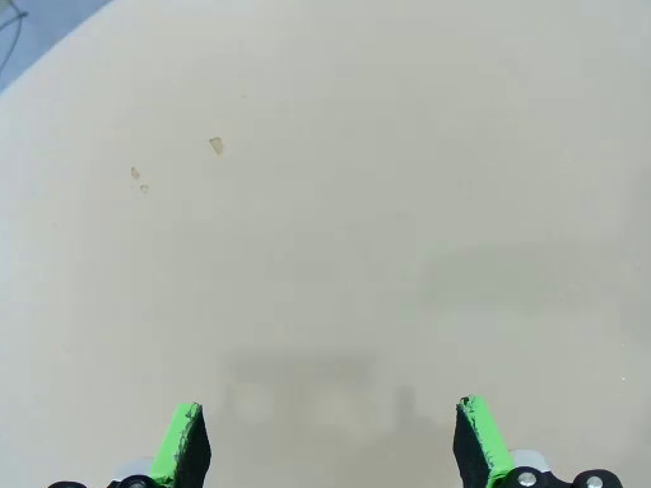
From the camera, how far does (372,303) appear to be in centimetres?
25.0

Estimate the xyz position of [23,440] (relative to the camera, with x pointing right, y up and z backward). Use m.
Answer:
(-0.204, -0.129, -0.244)

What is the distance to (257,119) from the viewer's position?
27.8 centimetres

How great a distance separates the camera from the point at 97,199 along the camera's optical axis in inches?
10.84

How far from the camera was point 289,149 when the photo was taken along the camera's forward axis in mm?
272

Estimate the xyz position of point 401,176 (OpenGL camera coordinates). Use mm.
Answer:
(44, 39, -264)

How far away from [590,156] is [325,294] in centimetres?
18.9

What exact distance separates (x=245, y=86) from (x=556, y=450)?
11.51 inches

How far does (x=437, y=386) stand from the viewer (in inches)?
9.34

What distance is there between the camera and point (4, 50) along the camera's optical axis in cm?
141.1

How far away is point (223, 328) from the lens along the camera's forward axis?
252 mm

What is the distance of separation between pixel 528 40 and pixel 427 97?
92mm

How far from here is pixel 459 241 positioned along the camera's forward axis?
0.254 meters

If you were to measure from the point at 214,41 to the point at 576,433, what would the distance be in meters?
0.341

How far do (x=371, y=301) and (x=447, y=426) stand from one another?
0.267 feet

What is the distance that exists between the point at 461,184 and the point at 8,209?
310 mm

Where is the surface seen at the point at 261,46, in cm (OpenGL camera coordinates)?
(-4.2, 13.3, -28.9)

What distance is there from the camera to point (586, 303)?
0.241 m
